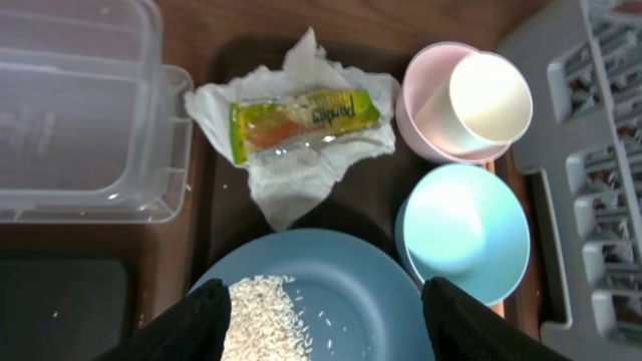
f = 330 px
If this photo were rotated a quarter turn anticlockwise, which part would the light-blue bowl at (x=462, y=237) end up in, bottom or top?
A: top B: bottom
A

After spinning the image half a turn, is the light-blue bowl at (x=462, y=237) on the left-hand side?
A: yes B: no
A

